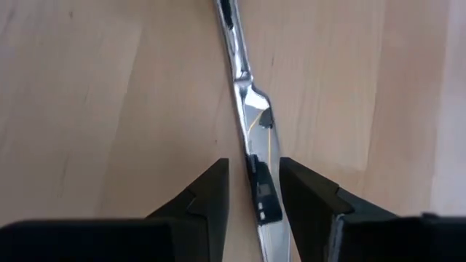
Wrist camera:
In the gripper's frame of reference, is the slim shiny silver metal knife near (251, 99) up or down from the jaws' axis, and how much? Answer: Move 1.0 inches up.
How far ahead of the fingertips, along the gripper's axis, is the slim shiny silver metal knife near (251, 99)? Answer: 1 inch.
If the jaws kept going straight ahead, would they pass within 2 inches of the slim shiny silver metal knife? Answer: Yes.
